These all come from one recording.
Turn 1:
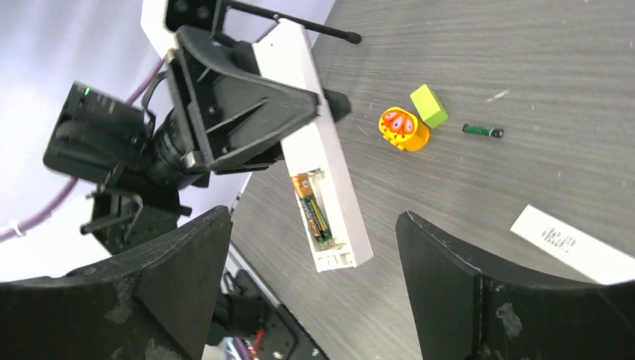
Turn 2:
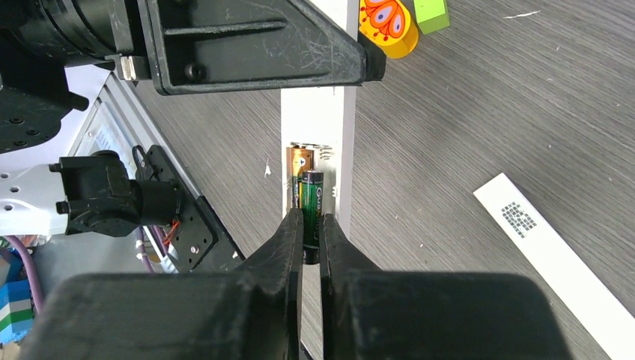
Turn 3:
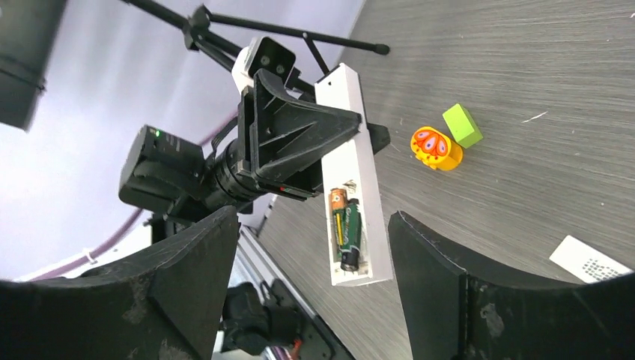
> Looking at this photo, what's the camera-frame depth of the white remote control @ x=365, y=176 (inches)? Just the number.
7.8
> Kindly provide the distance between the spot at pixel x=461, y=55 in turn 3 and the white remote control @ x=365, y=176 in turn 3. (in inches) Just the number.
14.2
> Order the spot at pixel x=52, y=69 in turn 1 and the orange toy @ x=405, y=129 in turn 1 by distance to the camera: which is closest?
orange toy @ x=405, y=129 in turn 1
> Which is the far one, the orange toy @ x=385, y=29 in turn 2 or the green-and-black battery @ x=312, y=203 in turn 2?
orange toy
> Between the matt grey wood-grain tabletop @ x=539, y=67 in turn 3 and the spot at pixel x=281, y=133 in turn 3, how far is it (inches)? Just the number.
12.7
